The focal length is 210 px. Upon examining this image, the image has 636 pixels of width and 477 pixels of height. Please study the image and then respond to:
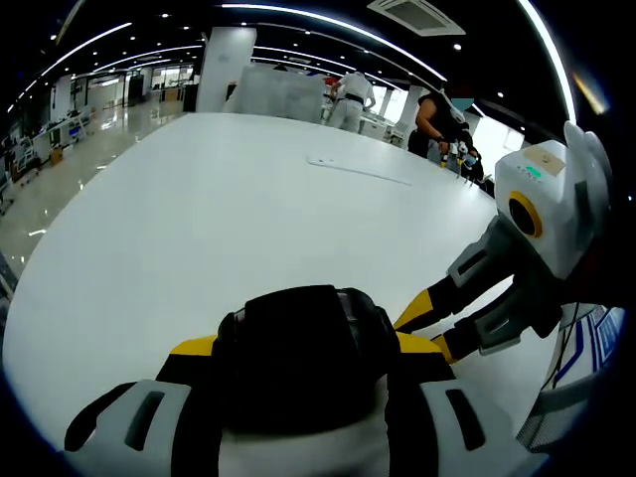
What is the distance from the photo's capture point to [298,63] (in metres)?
4.653

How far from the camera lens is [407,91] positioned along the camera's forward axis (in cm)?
490.1

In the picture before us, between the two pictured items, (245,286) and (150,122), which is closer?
(245,286)

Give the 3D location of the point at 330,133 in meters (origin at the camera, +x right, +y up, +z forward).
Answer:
(0.074, 0.463, 0.809)

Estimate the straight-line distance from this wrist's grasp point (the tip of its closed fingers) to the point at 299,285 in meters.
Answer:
0.079

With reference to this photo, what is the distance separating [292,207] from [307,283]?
0.428ft

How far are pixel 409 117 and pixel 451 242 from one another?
21.177 ft

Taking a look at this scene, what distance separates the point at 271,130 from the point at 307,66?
21.130 feet

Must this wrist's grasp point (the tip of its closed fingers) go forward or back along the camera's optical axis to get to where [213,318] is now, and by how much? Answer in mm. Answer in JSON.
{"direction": "forward", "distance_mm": 28}

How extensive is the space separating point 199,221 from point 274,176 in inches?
6.76

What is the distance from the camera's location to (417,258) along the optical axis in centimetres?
27.1

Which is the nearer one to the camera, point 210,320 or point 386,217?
point 210,320

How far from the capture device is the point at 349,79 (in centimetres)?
207.1

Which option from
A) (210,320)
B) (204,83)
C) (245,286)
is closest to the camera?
(210,320)

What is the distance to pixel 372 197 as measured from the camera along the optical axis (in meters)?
0.385

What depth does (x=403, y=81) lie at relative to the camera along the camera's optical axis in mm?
4748

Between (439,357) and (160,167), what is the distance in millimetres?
453

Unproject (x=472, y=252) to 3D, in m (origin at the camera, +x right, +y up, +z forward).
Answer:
(0.123, -0.008, 0.128)

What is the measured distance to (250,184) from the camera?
1.016 ft

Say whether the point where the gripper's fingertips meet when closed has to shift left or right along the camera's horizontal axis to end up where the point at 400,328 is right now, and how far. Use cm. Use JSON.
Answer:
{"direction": "right", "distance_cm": 6.9}

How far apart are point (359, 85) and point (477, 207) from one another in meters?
2.323

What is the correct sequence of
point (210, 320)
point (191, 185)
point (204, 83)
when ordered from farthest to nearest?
point (204, 83) > point (191, 185) > point (210, 320)

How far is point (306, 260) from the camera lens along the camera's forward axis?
217 millimetres

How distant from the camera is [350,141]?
2.563 feet

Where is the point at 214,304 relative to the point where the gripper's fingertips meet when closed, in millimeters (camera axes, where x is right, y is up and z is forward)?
(-84, 8, 37)

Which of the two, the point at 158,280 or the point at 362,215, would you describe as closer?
the point at 158,280

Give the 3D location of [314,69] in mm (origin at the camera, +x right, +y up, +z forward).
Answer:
(50, 5298, 4814)
